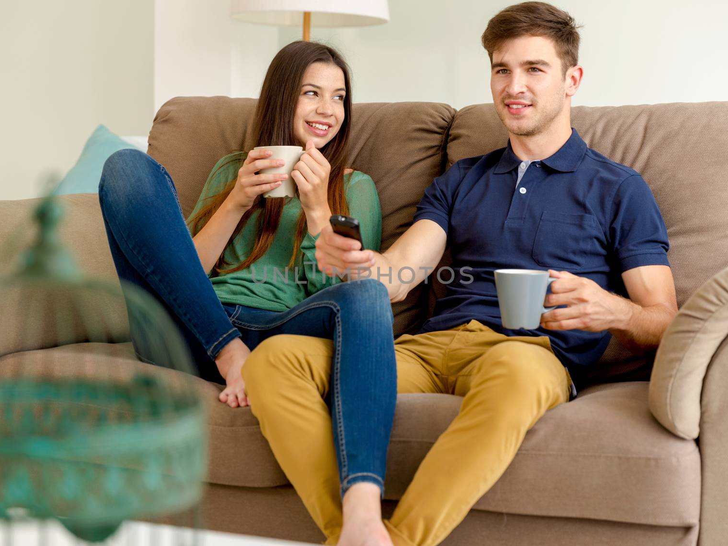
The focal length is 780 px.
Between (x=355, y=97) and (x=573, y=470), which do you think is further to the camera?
(x=355, y=97)

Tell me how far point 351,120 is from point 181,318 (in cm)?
70

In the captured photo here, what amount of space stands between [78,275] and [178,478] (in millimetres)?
162

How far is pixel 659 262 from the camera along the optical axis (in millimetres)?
1528

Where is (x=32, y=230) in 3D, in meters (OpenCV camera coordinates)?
(-0.88, -0.11, 2.07)

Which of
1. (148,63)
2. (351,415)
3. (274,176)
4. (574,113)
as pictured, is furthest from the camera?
(148,63)

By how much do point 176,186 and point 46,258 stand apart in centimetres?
158

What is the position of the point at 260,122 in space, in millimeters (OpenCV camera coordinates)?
(-254, -366, 1899)

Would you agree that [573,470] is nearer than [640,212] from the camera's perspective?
Yes

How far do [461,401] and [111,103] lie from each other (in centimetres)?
283

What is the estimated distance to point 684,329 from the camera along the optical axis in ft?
3.98

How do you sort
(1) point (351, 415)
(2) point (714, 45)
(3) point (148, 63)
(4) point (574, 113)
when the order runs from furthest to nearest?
(3) point (148, 63) → (2) point (714, 45) → (4) point (574, 113) → (1) point (351, 415)

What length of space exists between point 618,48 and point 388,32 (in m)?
0.91

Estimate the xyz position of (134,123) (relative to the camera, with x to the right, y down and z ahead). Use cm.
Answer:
(-107, -70, 365)

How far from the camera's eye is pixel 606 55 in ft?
9.53

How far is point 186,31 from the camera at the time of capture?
305cm

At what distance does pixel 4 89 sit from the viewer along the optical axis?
3690 mm

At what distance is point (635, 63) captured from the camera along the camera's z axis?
113 inches

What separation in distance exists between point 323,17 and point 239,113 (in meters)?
1.07

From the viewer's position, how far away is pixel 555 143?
1720 mm

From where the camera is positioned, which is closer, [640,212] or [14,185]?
[640,212]

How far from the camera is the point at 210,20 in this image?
10.1 feet

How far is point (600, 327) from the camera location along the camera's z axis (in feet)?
4.58
